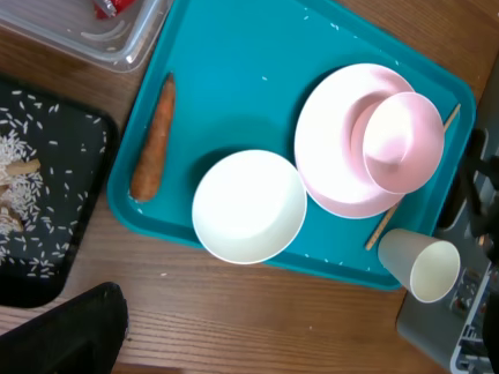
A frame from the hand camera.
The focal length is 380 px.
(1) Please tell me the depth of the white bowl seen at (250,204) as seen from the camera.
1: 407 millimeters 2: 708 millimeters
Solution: 1
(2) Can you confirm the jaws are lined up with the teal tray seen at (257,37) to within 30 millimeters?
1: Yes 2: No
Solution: 2
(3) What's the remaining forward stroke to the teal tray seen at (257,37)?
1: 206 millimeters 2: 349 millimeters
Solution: 2
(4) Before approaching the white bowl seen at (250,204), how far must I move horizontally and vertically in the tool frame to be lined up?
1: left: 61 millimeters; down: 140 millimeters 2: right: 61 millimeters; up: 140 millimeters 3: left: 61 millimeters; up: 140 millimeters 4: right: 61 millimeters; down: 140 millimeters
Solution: 1
